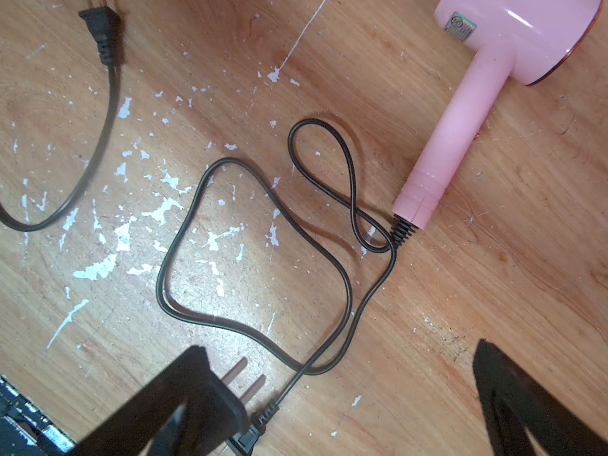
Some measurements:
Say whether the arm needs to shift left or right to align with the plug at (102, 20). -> Left!
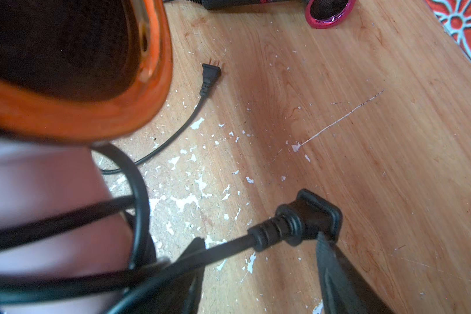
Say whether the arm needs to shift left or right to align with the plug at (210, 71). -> Left!
